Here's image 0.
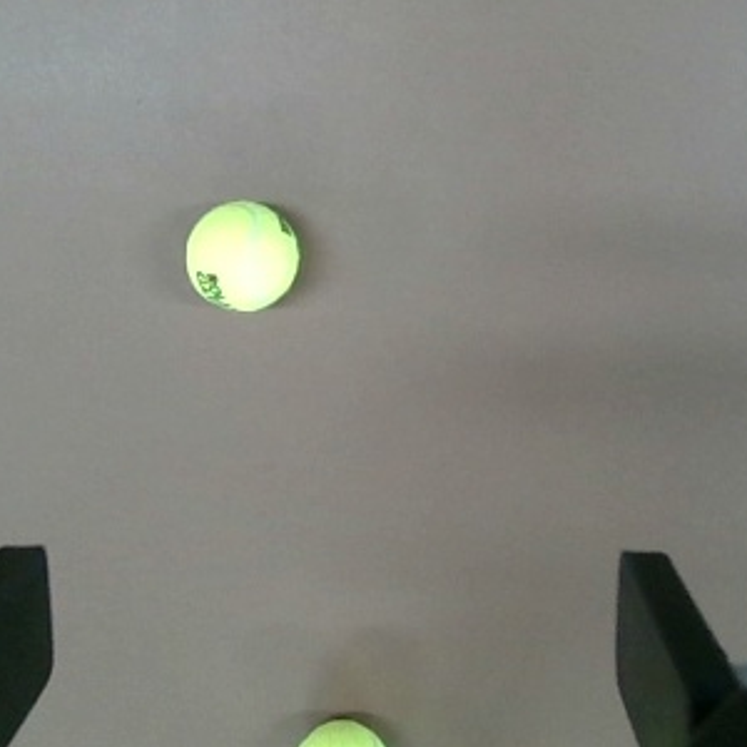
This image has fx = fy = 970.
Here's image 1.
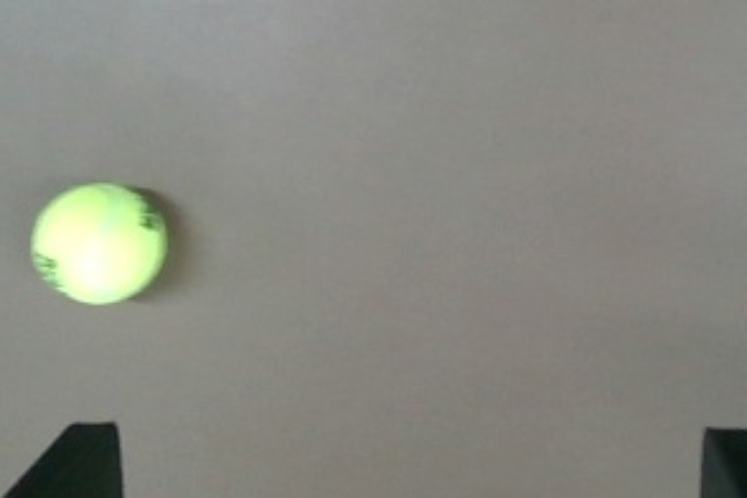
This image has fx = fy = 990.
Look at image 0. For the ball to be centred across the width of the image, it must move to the right.
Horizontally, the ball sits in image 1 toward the left.
